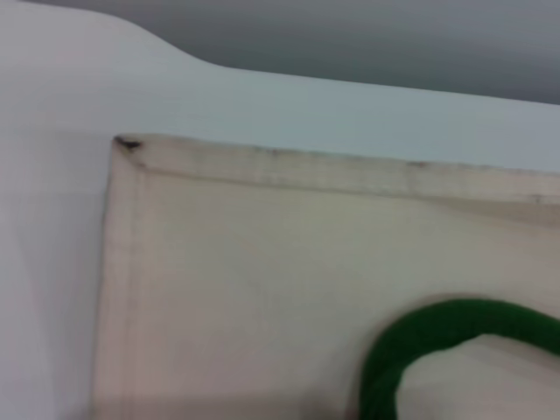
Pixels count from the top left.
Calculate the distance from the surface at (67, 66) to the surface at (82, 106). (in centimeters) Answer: Estimated: 2.4 centimeters.
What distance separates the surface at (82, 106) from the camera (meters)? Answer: About 0.268 meters from the camera.
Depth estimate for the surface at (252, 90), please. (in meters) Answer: 0.293 meters.
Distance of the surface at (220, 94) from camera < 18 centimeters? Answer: No
